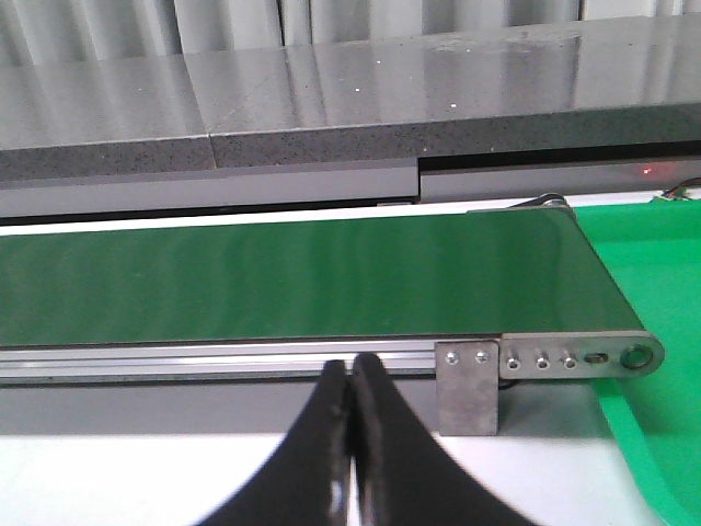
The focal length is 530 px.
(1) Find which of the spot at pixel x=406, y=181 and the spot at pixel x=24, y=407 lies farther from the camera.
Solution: The spot at pixel x=406, y=181.
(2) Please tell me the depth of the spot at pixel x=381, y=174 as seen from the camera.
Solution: Approximately 58.6 cm.
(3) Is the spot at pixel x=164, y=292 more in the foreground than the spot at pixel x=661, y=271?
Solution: Yes.
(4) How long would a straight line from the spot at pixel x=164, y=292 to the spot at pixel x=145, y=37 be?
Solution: Approximately 95.1 cm.
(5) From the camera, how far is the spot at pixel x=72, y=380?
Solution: Approximately 32.5 cm.
